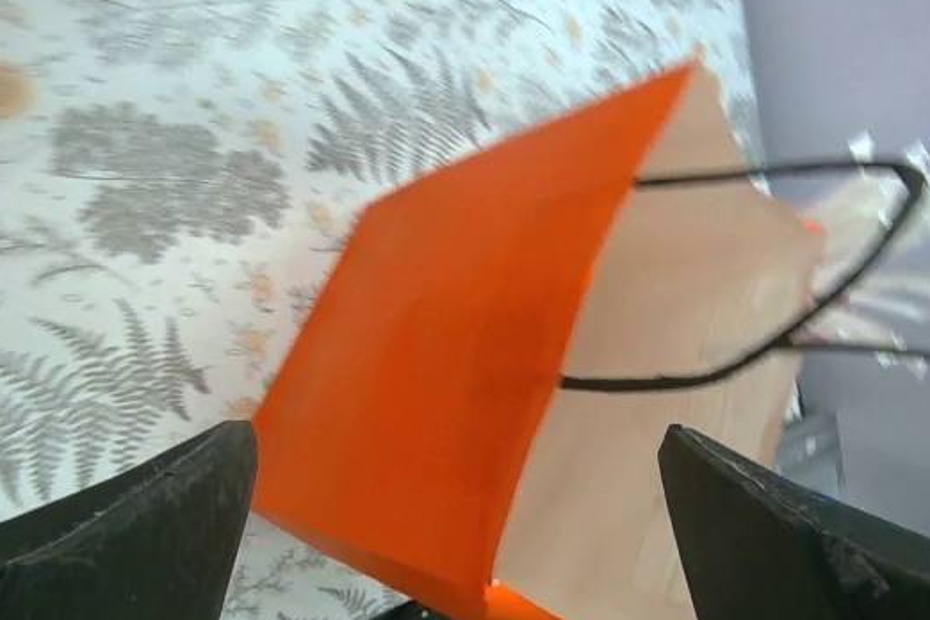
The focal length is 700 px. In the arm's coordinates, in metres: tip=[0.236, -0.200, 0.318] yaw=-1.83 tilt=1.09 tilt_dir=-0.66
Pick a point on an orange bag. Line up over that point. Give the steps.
Orange bag: pixel (405, 421)
Spot straight below the gripper: (141, 422)
Offset right in the picture ≈ 0.058 m
Offset up in the picture ≈ 0.002 m
Picture right, in the arm's axes = (cos(yaw), sin(yaw)) = (cos(-1.83), sin(-1.83)) = (-0.256, -0.967)
Picture up, in the arm's axes = (-sin(yaw), cos(yaw)) = (0.967, -0.256)
Move = offset right × picture right + offset up × picture up = 0.058 × (-0.256, -0.967) + 0.002 × (0.967, -0.256) = (-0.013, -0.057) m
Target = tip + move = (0.236, -0.200) + (-0.013, -0.057) = (0.223, -0.257) m
Distance to move = √((-0.013)² + (-0.057)²) = 0.058 m
Lined up before the move (within 0.02 m)? 0.058 ≥ 0.02, so no
